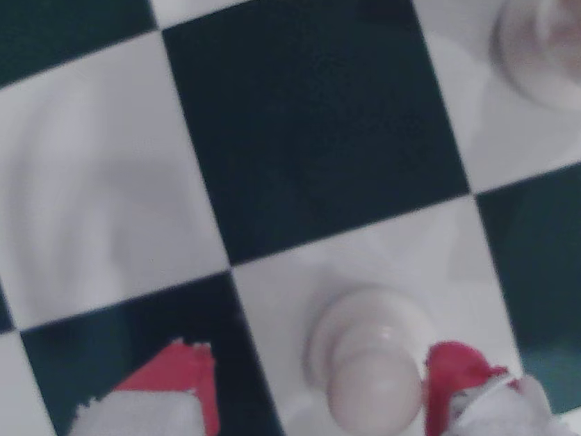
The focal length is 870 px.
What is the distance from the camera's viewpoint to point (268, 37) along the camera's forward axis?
124mm

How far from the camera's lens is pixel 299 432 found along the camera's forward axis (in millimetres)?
128

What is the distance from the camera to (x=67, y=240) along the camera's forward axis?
128 millimetres

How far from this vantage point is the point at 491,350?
0.12 m

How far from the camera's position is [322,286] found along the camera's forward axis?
0.13 meters

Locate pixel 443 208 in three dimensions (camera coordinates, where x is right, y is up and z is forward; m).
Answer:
(0.022, 0.001, 0.124)

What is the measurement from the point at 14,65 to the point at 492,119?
7.4 centimetres

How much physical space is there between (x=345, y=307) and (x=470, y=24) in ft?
0.15

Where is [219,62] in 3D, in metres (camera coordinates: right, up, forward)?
(-0.011, 0.023, 0.125)

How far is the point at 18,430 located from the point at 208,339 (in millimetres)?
37

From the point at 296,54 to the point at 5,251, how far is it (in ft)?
0.18

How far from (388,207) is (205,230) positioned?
2.7 centimetres

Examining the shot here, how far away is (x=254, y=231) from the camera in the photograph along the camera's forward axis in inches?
4.96

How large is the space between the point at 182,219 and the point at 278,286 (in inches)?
0.68

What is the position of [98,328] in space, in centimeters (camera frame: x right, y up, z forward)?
(-3.0, -1.7, 12.9)

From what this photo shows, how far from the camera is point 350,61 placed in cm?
12.3

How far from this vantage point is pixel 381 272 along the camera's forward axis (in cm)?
12.5

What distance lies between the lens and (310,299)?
0.13 metres
